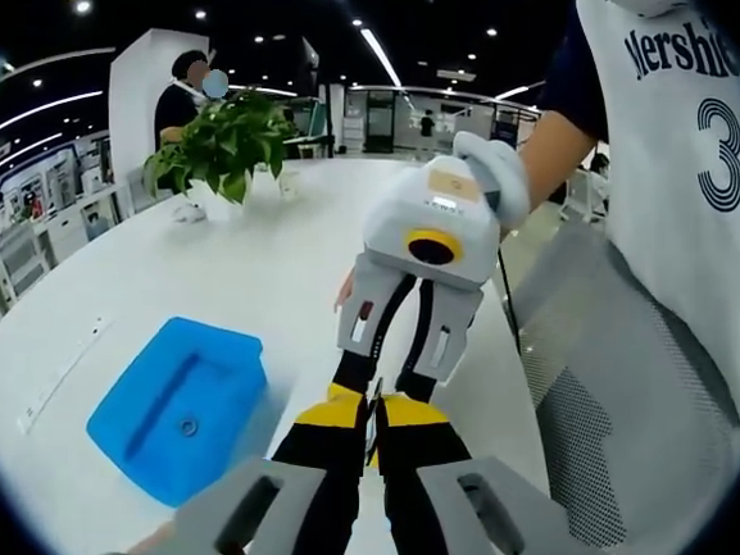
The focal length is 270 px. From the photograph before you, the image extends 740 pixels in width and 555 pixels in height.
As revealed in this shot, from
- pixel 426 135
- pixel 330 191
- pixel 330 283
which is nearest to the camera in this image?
pixel 330 283

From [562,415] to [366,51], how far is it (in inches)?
227.96

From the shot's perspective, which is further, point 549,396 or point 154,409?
point 549,396

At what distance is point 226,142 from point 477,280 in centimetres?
54.1

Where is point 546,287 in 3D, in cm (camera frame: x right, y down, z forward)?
(23.1, 1.4, 29.9)

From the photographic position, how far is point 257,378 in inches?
8.64

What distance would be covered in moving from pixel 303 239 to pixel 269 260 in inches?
3.98

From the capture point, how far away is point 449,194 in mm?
116

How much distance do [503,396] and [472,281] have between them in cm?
16.0

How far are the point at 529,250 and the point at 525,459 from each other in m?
2.594

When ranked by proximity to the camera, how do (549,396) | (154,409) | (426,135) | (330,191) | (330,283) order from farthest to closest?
(426,135) > (330,191) > (330,283) > (549,396) > (154,409)

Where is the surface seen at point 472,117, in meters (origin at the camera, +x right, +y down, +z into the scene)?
(2.391, -3.713, 5.150)

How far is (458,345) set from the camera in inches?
6.14

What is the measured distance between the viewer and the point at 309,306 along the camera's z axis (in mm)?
346

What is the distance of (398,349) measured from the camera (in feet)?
0.944

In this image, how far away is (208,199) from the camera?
591 mm

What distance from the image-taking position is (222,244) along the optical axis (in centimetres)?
51.0

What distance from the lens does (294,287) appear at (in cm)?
38.2

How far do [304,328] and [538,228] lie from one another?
3.376 m

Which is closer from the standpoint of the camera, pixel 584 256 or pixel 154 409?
pixel 154 409

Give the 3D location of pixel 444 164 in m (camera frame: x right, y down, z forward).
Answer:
(0.038, -0.058, 0.126)

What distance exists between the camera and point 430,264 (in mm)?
137

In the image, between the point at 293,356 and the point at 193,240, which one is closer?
the point at 293,356
